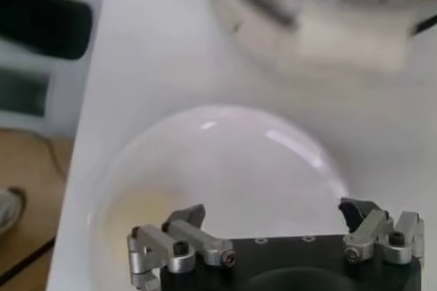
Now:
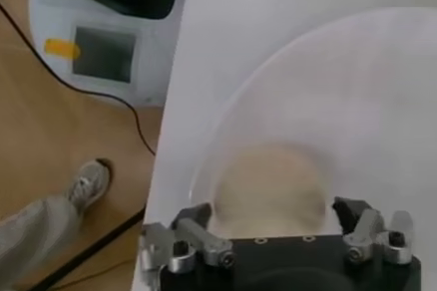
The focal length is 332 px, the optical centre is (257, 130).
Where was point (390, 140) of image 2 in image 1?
[220, 180]
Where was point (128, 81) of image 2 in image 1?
[42, 115]
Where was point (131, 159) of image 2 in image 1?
[45, 187]
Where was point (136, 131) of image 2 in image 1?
[50, 159]
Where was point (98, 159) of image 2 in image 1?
[9, 189]
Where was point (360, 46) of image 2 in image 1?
[199, 124]
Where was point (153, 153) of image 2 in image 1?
[64, 180]
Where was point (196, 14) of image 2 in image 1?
[93, 98]
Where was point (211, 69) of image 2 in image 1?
[104, 136]
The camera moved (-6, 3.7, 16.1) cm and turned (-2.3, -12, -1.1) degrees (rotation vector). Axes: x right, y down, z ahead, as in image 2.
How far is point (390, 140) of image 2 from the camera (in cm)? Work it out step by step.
In image 1: (220, 180)
Lens distortion: small
Corrected for the turn = (220, 180) rotated by (2.3, 12, 1.1) degrees = (289, 166)
Parallax in x = 289 - 390 = -101 px
Pixels from centre = 289 - 257 = 32 px
Depth = (focal length · move right - pixels from centre · move ahead) / parallax = (332 · (-6) - 32 · 16.1) / (-101) = (-1992 - 515.2) / (-101) = -2507.2 / (-101) = 24.8 cm
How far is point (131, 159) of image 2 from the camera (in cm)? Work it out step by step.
In image 1: (45, 187)
Lens distortion: small
Corrected for the turn = (45, 187) rotated by (2.3, 12, 1.1) degrees = (133, 165)
Parallax in y = 165 - 159 = 6 px, too small to triangulate
Estimated depth ≈ 102.5 cm
